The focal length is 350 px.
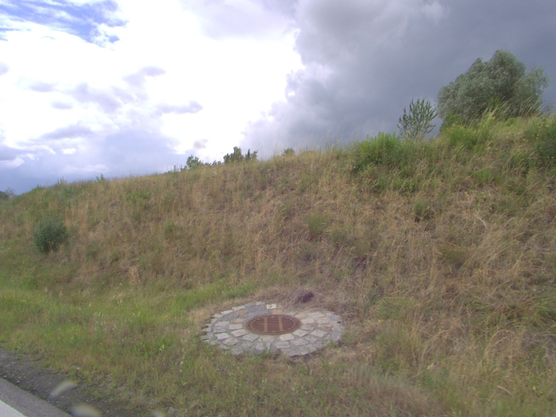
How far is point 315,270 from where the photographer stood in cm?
647

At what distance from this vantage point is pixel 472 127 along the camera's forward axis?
8.86 metres

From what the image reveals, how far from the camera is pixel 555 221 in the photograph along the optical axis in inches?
228

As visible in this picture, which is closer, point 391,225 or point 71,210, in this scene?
point 391,225

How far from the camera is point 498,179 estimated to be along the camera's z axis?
702cm

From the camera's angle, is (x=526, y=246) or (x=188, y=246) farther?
(x=188, y=246)

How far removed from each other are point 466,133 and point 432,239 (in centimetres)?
410

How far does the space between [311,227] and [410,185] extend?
2.47 meters

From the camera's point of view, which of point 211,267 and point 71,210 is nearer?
point 211,267

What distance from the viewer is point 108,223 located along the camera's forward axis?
12807 millimetres

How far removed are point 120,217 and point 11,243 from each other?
528 cm

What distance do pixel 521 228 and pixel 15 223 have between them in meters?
20.2

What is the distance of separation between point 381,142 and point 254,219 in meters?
4.01

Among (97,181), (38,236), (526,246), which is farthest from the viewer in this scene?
(97,181)

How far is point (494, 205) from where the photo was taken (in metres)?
6.54

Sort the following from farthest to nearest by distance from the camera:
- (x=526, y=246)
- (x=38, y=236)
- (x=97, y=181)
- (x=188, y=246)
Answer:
(x=97, y=181)
(x=38, y=236)
(x=188, y=246)
(x=526, y=246)

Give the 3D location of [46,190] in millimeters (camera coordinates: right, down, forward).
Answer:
(-13814, -1024, 20923)

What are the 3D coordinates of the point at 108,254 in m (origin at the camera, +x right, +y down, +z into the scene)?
(-4.94, 1.30, 10.17)

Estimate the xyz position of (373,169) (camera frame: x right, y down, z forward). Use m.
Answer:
(2.46, -0.96, 8.84)

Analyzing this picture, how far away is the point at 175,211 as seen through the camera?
10.9 m

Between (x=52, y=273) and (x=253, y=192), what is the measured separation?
5982mm

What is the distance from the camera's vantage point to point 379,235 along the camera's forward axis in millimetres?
6723

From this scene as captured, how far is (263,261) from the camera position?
7277 mm
